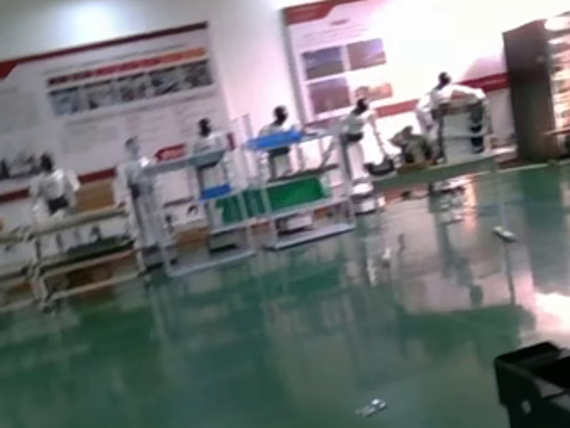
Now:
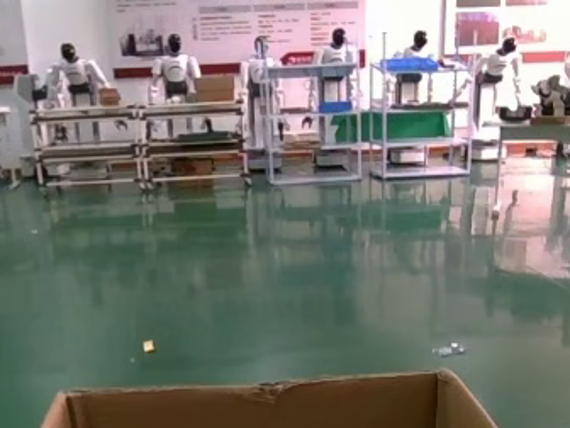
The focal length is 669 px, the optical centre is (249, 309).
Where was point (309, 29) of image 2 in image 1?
[175, 124]
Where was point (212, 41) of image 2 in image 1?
[84, 152]
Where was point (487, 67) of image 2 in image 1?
[348, 127]
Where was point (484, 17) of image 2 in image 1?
[333, 84]
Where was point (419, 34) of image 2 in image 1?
[279, 110]
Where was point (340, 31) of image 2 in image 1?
[204, 120]
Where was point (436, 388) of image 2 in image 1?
out of view
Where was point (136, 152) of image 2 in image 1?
[29, 273]
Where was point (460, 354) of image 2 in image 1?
[383, 409]
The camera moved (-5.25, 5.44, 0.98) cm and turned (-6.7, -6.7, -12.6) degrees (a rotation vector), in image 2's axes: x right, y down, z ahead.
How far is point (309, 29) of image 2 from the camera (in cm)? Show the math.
In image 1: (175, 124)
Lens distortion: small
Without the rotation = (175, 124) rotated by (6.7, 6.7, 12.6) degrees = (304, 34)
Shift in x = 304 - 309 = -5 px, too small to triangulate
Depth by eye ≈ 638.9 cm
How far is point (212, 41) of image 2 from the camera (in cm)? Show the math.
In image 1: (84, 152)
Lens distortion: small
Without the rotation = (84, 152) rotated by (6.7, 6.7, 12.6) degrees = (207, 46)
Shift in x = 207 - 212 = -5 px, too small to triangulate
Depth by eye ≈ 639.7 cm
